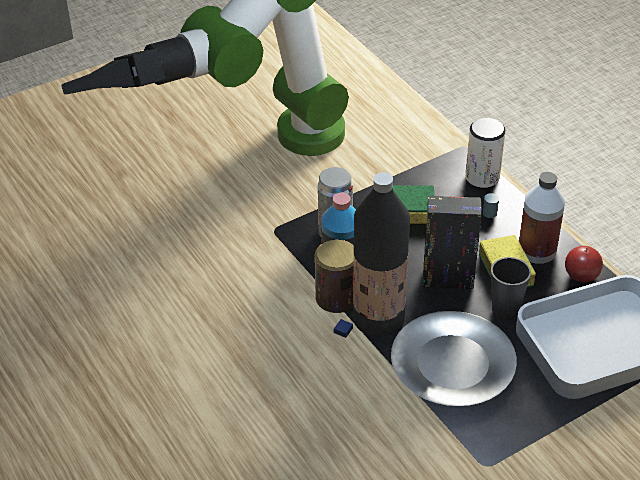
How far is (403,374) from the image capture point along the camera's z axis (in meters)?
1.968

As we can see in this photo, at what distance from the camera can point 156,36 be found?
151.46 inches

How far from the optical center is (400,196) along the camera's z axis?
224.9 cm

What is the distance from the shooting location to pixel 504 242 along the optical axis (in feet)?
7.077

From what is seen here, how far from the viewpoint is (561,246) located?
2.198 m

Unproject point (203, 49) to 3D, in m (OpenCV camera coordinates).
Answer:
(-0.197, -0.321, 2.063)

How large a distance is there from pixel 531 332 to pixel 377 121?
62.3cm

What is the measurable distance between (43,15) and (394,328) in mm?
2114

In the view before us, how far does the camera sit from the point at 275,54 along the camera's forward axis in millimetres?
2638

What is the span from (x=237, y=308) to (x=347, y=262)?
218mm

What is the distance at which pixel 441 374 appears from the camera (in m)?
1.980

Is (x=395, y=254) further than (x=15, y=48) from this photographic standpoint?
No

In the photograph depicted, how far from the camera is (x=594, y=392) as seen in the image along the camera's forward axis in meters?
1.951

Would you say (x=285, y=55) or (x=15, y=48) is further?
(x=15, y=48)

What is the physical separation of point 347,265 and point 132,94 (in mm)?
765

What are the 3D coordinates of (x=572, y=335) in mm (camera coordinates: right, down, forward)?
(421, 159, 2040)
